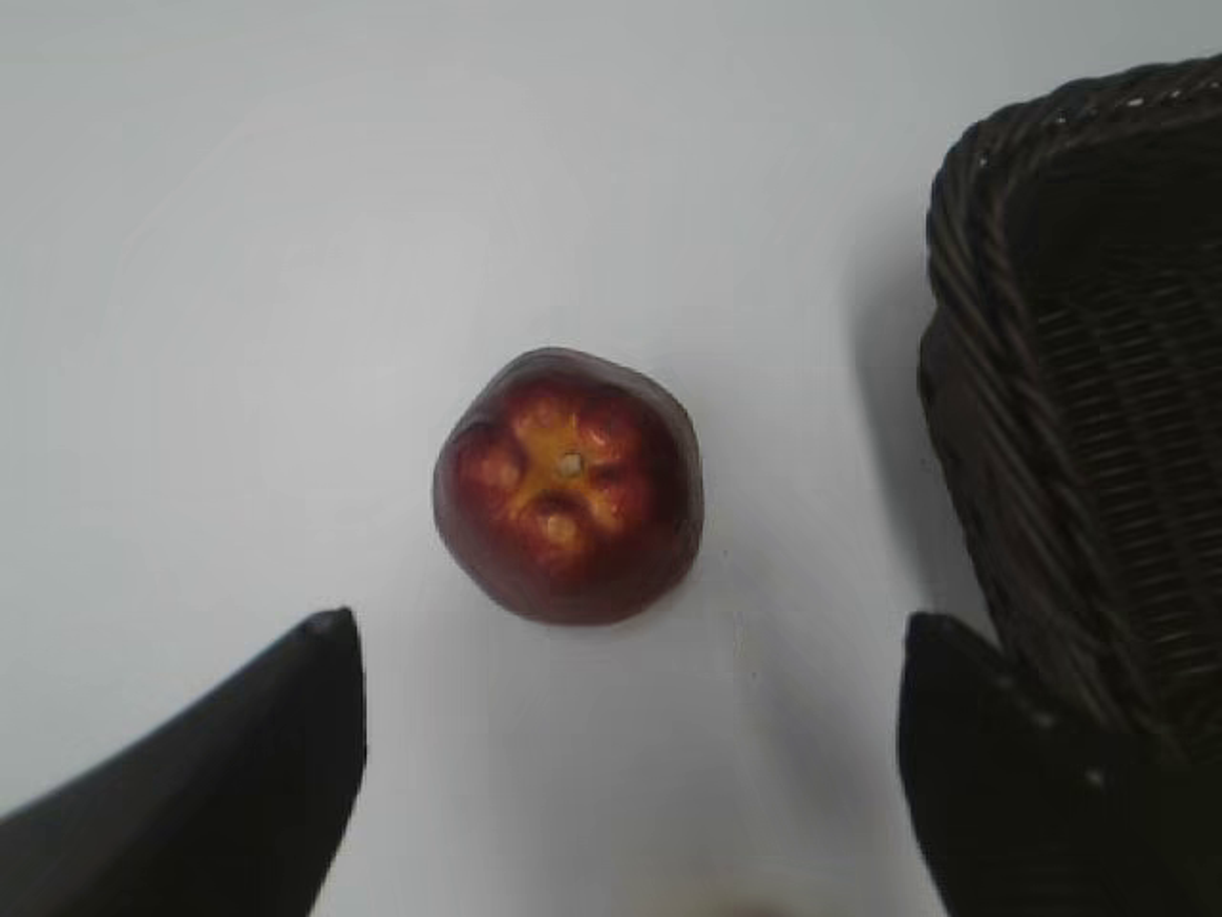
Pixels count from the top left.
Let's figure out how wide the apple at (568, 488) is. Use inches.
About 2.5 inches
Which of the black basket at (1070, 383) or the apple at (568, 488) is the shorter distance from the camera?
The apple
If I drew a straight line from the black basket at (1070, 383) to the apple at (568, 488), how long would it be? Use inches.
About 7.6 inches
